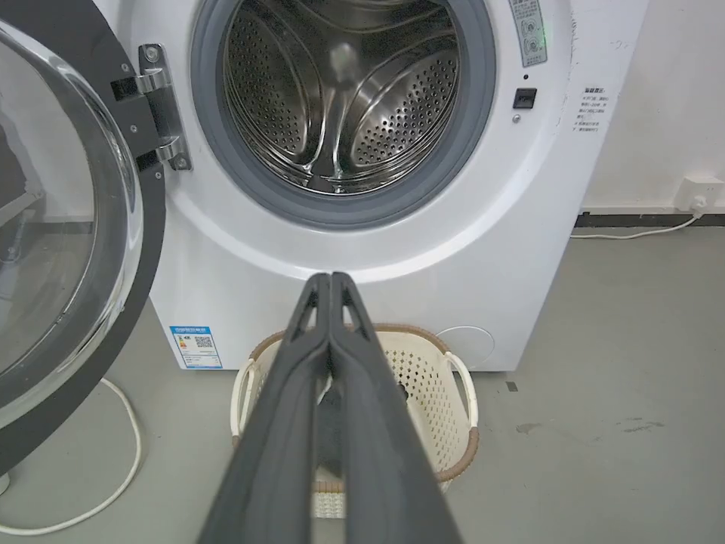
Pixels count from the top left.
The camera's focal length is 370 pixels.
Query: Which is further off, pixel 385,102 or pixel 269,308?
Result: Pixel 385,102
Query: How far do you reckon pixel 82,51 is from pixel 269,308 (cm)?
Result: 38.6 centimetres
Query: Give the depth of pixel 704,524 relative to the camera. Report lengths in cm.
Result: 50.7 centimetres
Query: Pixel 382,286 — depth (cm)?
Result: 54.5 centimetres
